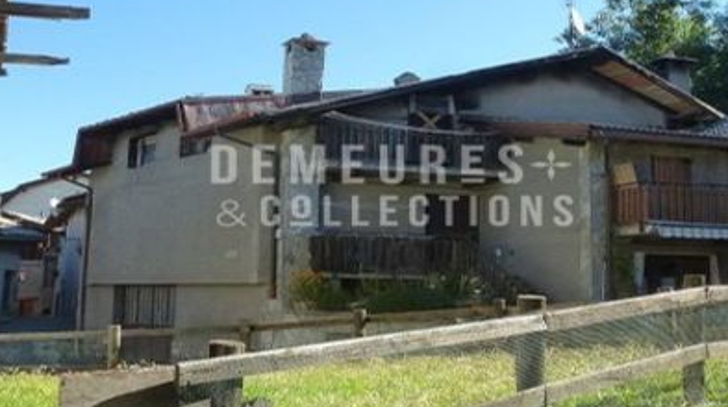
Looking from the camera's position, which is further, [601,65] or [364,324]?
[601,65]

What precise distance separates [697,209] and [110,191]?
16068mm

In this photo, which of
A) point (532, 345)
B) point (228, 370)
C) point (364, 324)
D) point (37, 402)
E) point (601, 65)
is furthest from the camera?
point (601, 65)

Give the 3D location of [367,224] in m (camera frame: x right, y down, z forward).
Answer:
(0.10, 0.50, 18.78)

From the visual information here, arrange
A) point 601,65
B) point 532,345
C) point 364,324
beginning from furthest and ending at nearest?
point 601,65, point 364,324, point 532,345

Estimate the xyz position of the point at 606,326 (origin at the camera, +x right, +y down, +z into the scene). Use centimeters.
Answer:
(172, 87, 550)

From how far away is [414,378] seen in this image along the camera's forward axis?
5400 mm

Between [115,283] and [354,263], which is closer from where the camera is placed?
[354,263]

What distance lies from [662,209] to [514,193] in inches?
139

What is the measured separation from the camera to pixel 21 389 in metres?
9.25

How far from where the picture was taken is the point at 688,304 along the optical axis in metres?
6.11

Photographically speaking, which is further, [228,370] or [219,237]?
[219,237]

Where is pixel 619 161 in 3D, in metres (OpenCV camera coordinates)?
(6.14, -1.00, 18.56)

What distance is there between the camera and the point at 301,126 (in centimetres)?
1823

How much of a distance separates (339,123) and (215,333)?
18.0 ft

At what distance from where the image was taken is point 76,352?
1340cm

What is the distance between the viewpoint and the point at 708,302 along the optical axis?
6.26m

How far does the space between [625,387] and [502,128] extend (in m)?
13.9

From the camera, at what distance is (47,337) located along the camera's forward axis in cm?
1318

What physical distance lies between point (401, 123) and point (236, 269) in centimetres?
546

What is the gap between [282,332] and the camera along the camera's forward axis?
16064mm

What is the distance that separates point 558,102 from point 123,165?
12491mm

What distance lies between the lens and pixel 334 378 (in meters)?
6.22
